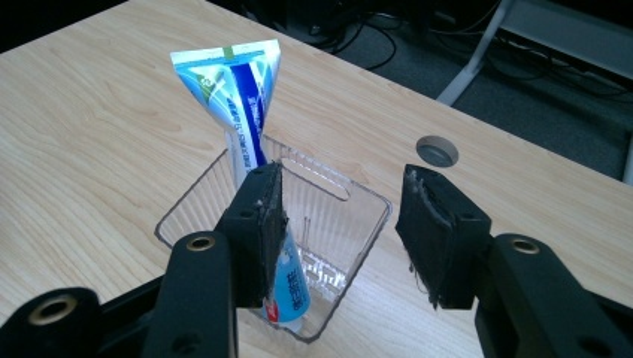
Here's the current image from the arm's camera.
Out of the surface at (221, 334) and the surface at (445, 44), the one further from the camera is the surface at (445, 44).
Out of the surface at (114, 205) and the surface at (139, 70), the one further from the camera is the surface at (139, 70).
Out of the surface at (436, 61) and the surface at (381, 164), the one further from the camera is the surface at (436, 61).
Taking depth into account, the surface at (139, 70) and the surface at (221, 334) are forty-seven centimetres apart.
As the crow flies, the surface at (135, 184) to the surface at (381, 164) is twenty-six centimetres.
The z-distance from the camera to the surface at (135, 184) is thirty-two centimetres.
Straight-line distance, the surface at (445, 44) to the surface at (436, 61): nineteen centimetres.
